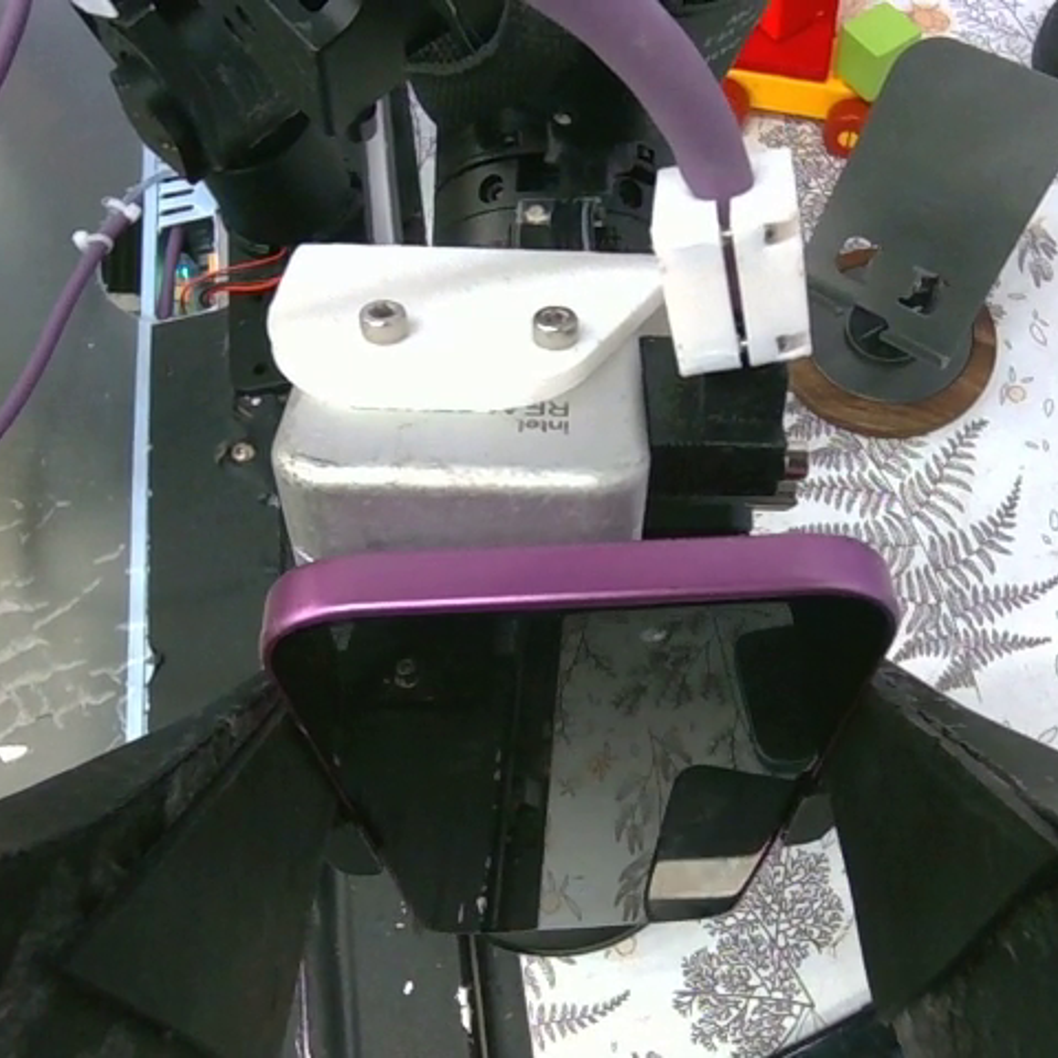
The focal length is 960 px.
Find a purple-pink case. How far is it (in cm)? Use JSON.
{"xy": [704, 571], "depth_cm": 9.6}
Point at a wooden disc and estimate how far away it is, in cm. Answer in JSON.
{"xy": [867, 417], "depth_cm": 40.0}
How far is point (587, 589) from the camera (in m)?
0.095
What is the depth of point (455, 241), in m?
0.196
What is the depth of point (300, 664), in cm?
10.1
